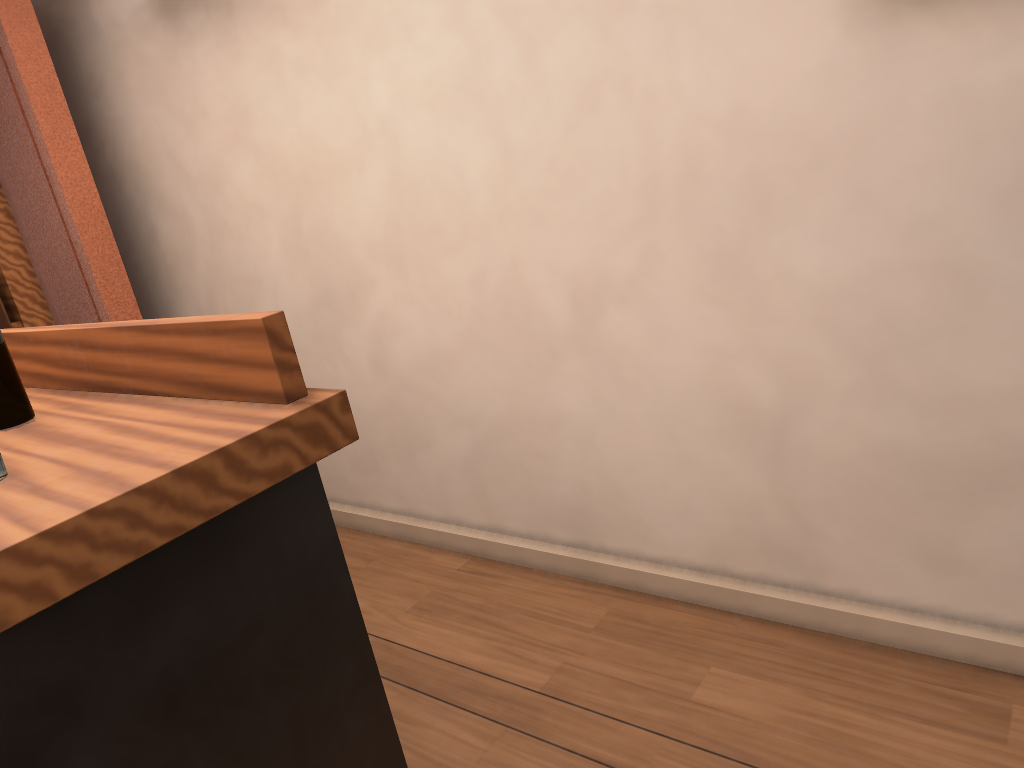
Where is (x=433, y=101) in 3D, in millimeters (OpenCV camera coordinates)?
(-227, -815, 2155)

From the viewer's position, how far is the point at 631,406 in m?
2.115

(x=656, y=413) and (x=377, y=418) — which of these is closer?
(x=656, y=413)

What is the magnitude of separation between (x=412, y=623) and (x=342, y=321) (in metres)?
1.106

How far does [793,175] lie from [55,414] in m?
1.556

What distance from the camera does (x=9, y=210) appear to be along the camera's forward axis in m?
3.224

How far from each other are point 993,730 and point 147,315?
11.872ft

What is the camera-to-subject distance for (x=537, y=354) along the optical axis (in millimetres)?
2254

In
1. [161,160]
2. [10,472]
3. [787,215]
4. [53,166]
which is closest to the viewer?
[10,472]

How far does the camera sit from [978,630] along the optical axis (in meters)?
1.727

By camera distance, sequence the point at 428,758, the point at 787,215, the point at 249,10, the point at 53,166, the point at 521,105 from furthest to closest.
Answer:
1. the point at 53,166
2. the point at 249,10
3. the point at 521,105
4. the point at 428,758
5. the point at 787,215

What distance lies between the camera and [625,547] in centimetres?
231.4

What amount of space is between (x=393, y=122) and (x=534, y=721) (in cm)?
173.6

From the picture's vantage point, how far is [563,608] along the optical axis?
2276 millimetres

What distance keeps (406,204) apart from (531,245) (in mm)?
484

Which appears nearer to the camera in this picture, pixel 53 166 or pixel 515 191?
pixel 515 191

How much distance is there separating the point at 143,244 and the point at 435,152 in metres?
1.887

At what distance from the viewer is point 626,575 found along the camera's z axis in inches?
89.93

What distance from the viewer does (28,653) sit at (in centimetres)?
82.0

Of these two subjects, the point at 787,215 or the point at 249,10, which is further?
the point at 249,10

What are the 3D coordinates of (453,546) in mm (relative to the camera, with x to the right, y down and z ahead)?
(-215, 597, 2745)

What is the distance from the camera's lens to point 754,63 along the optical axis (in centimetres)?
161.0

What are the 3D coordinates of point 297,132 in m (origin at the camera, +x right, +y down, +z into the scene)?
(-0.730, -0.856, 2.542)
